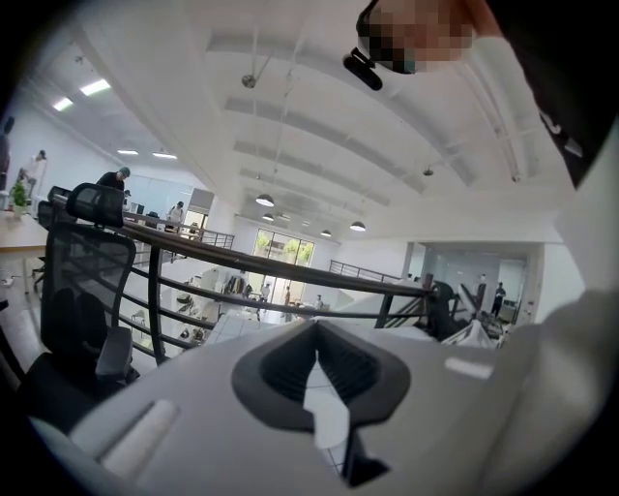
sensor-to-point (350,194) distance (m):
5.07
point (285,183) distance from viewpoint (m):
5.26
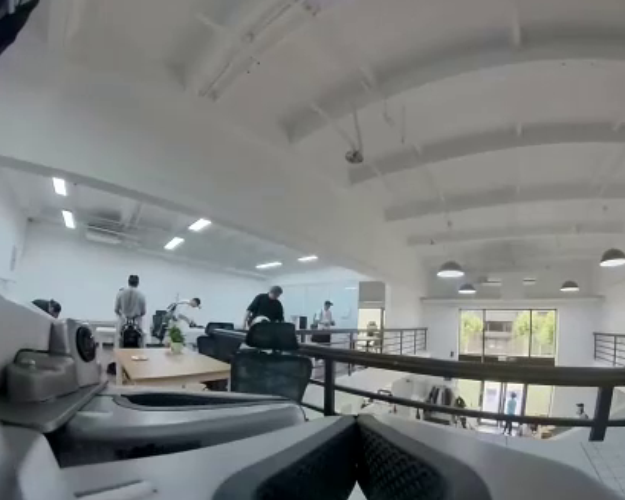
sensor-to-point (413,124) distance (m):
2.84
point (440,198) distance from viewpoint (m):
4.18
